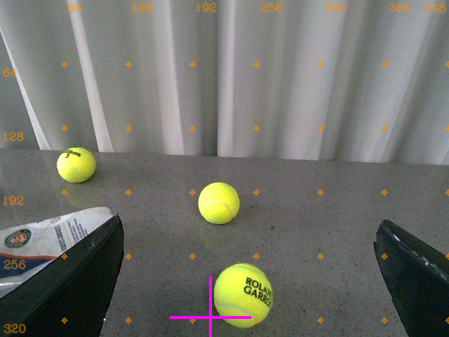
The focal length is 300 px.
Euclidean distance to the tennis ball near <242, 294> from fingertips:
25.9 cm.
